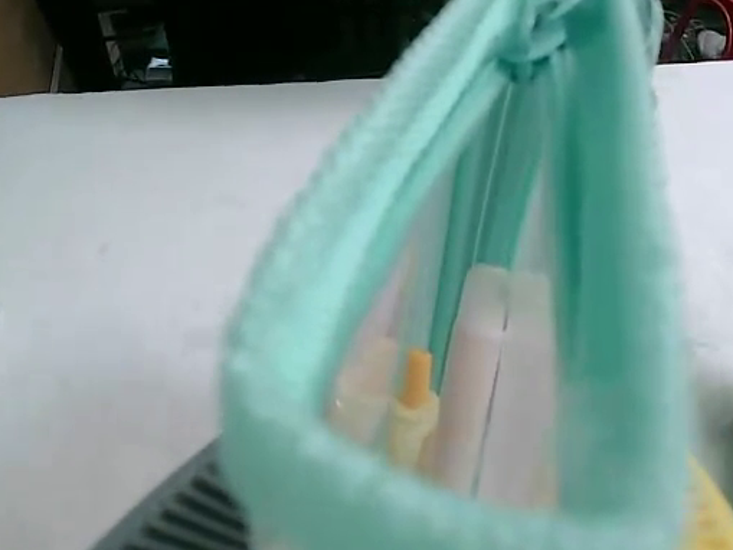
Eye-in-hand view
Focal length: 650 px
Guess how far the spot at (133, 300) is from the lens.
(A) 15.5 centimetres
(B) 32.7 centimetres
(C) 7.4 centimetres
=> B
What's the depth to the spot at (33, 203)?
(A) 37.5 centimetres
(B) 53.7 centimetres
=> A
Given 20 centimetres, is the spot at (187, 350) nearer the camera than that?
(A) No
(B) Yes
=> A
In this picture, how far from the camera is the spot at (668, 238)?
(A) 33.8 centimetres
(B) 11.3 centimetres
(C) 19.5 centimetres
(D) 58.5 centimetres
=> A
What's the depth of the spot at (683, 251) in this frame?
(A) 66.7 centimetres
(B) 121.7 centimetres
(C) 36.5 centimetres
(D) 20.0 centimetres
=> C
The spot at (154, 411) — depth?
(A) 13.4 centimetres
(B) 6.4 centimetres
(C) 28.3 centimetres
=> C
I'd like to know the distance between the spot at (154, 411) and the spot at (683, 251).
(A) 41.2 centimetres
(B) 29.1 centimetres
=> B
